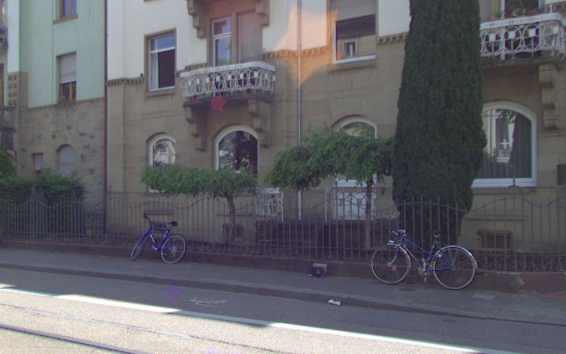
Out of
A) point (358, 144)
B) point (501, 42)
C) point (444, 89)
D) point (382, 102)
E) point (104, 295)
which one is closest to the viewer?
point (104, 295)

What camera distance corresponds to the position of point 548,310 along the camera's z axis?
9.54m

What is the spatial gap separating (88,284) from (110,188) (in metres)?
12.3

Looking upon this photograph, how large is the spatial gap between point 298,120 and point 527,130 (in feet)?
20.4

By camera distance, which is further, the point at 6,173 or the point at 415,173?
the point at 6,173

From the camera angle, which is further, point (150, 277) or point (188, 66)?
point (188, 66)

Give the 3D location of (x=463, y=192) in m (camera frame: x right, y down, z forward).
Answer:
(3.15, 0.27, 11.80)

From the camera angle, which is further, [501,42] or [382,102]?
[382,102]

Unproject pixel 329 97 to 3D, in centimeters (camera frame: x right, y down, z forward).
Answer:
(131, -228, 1906)

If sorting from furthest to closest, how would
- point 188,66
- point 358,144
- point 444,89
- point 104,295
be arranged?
point 188,66, point 358,144, point 444,89, point 104,295

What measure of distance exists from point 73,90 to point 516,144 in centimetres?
1816

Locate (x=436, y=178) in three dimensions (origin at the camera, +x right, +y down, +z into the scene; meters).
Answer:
(2.63, 0.04, 11.61)

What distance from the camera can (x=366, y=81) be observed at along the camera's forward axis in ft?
60.7

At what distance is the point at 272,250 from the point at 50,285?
5.72 metres

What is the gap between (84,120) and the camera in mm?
24243

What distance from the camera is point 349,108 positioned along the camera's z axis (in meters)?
18.7

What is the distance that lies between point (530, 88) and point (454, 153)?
18.1 ft

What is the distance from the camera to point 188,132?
21.2m

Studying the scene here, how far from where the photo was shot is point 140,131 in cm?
2286

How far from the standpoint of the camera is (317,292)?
34.0 feet

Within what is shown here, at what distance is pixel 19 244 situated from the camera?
1691 centimetres

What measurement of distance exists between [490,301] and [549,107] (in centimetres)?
714

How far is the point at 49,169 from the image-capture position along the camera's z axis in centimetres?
2521
